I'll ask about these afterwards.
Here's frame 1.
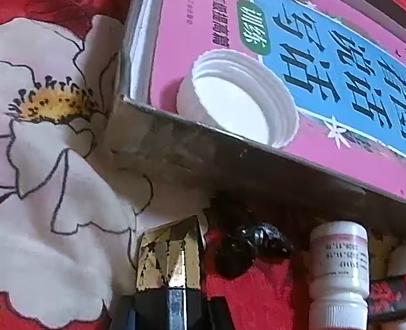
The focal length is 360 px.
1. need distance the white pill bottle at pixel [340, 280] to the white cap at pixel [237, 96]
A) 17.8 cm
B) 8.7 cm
B) 8.7 cm
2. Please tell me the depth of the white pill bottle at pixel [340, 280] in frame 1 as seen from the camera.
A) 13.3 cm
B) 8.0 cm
A) 13.3 cm
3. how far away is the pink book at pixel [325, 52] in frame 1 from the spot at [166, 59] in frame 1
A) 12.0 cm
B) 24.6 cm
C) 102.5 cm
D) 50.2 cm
A) 12.0 cm
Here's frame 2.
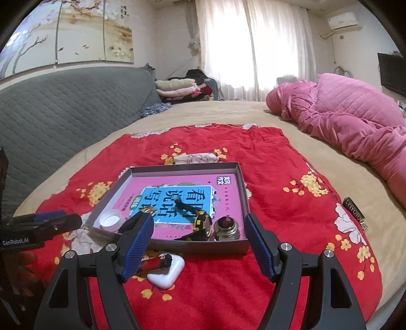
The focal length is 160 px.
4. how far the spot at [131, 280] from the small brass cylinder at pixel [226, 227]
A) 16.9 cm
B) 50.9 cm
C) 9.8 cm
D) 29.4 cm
A) 16.9 cm
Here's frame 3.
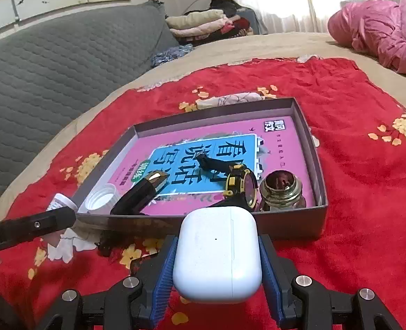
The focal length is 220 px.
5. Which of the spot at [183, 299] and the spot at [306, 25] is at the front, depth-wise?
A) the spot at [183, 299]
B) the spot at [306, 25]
A) the spot at [183, 299]
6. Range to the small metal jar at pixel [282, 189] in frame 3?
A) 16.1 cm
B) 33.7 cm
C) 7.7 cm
A) 16.1 cm
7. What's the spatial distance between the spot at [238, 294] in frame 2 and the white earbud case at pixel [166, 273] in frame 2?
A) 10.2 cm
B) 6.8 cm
A) 10.2 cm
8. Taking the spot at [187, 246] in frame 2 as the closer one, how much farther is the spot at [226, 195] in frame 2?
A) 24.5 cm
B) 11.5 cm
B) 11.5 cm
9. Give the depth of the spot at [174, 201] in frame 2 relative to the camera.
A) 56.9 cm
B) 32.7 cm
B) 32.7 cm
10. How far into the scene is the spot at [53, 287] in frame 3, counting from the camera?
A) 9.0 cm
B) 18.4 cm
B) 18.4 cm
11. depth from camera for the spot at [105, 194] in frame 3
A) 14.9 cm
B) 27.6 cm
B) 27.6 cm
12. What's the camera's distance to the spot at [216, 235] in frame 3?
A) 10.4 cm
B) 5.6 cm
A) 10.4 cm
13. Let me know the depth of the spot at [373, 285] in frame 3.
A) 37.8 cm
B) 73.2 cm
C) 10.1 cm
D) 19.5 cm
C) 10.1 cm
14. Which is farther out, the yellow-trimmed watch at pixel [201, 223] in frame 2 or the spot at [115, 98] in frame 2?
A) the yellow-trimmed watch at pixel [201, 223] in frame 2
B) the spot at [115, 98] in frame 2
B) the spot at [115, 98] in frame 2
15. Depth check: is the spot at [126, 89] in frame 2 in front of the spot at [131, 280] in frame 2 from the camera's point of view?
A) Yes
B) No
B) No
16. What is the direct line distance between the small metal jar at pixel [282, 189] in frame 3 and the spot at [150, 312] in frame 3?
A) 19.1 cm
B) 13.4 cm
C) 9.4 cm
B) 13.4 cm
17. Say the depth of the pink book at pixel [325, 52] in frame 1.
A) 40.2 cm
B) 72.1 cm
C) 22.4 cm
C) 22.4 cm
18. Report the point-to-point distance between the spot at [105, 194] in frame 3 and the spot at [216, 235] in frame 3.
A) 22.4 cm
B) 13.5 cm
A) 22.4 cm
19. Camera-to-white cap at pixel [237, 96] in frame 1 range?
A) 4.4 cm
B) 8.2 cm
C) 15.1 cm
C) 15.1 cm
